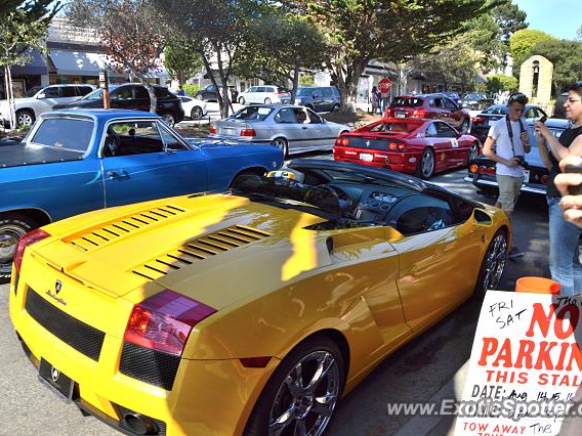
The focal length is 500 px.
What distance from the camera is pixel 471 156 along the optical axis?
11851 millimetres

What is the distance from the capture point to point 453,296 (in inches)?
147

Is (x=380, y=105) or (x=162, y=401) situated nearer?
(x=162, y=401)

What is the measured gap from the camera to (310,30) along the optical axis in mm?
22109

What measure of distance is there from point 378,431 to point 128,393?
1.40 metres

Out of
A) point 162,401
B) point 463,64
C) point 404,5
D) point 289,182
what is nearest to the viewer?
point 162,401

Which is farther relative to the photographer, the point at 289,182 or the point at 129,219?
the point at 289,182

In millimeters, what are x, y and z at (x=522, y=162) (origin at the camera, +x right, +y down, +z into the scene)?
(2364, -571, 5099)

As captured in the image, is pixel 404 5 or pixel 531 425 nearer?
pixel 531 425

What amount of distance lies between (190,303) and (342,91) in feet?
86.8

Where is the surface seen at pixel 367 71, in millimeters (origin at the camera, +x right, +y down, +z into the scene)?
(7569, -14567, 49804)

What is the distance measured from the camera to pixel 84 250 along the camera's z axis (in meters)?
2.76

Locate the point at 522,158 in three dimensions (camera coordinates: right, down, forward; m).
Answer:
(2.39, -0.62, 5.16)

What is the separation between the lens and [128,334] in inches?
85.1

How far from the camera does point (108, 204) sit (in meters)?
5.40

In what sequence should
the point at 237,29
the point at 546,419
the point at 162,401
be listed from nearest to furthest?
the point at 162,401 < the point at 546,419 < the point at 237,29

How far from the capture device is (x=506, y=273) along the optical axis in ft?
17.3

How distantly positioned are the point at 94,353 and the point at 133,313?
0.29 metres

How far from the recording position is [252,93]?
1390 inches

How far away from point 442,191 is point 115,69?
30.1m

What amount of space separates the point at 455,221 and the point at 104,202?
11.7 feet

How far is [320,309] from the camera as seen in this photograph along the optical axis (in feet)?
7.95

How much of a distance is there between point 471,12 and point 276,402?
25989mm
